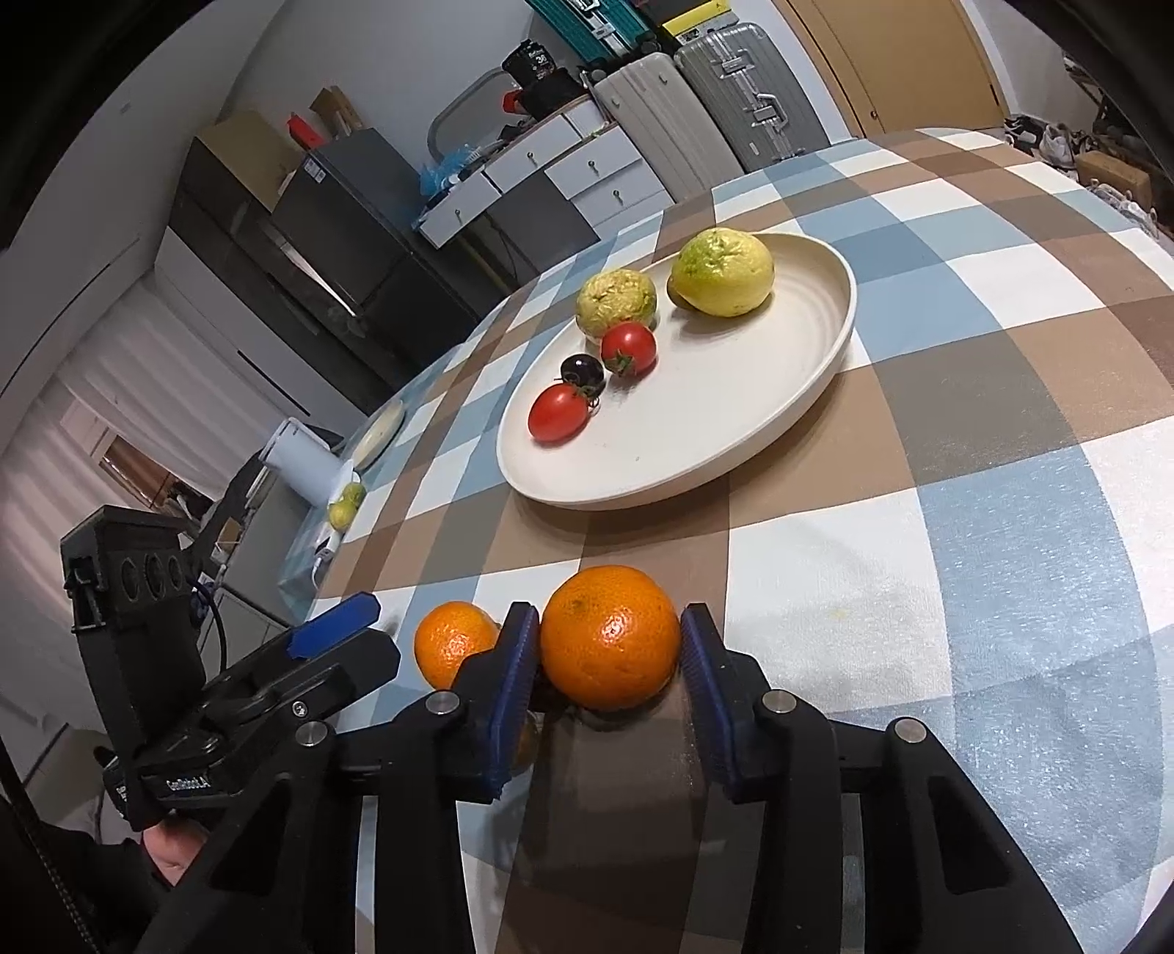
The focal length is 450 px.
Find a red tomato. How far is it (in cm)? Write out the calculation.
Position in the image: (629, 346)
Opposite edges: (600, 348), (655, 348)
Span in pixels = 655 - 600 = 55 px
Actual span ≈ 3.1 cm
Distance from the camera = focal length · actual span / span in pixels = 450 · 3.1 / 55 = 25.4 cm
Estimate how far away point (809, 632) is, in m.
0.120
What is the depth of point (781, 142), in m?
1.413
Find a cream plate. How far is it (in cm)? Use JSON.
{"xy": [727, 385], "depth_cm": 20.3}
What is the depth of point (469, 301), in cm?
206.9
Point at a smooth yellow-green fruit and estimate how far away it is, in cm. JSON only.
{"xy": [723, 273], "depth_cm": 19.8}
